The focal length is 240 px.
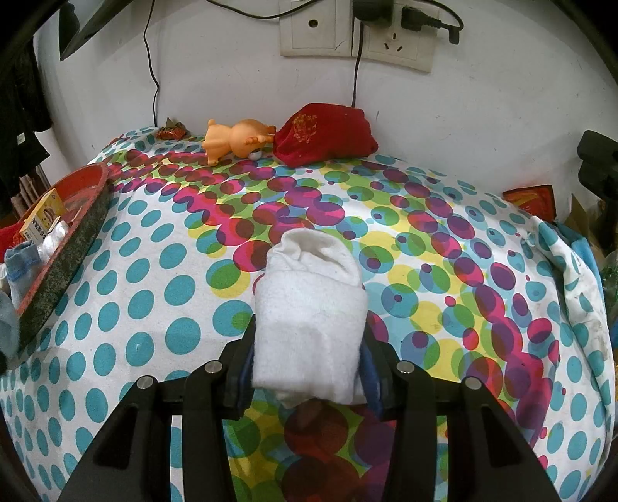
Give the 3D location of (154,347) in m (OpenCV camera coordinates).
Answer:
(-0.094, 0.052, 0.117)

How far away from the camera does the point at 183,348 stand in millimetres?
118

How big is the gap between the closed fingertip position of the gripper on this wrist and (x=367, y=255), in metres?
0.065

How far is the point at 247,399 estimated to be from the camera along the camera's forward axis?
0.072 m

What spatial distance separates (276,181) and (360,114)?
0.117m

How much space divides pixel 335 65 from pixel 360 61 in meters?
0.029

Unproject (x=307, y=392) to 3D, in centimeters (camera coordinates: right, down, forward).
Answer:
(0.0, 4.3, 7.1)

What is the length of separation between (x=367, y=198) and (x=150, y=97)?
17.33 inches

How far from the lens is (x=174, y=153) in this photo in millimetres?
278

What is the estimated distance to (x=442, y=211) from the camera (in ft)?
0.634

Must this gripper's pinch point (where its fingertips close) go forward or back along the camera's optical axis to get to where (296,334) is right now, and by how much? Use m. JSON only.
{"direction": "back", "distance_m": 0.049}

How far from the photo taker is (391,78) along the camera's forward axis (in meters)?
0.185

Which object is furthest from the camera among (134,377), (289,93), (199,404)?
(289,93)

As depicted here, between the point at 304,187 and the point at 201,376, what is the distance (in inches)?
7.16

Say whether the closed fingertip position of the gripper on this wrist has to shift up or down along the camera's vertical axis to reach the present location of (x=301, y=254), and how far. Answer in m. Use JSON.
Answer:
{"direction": "up", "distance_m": 0.040}

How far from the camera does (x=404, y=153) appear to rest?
24.6cm

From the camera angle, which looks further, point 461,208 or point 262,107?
point 262,107

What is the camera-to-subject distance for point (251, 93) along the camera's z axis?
0.253 meters

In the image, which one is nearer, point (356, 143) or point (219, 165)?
point (356, 143)

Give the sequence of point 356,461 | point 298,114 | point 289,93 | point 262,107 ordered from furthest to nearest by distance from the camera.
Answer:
point 262,107
point 289,93
point 298,114
point 356,461

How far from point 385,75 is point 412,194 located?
13.5cm

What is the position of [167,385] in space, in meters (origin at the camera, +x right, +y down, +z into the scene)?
(-0.051, 0.045, 0.067)

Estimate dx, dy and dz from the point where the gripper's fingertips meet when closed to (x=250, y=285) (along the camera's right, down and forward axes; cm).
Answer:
(-3.7, -2.2, 1.7)

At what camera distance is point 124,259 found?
0.525 ft

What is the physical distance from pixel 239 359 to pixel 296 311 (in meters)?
0.028

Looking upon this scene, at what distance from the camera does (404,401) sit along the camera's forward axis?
6.2cm
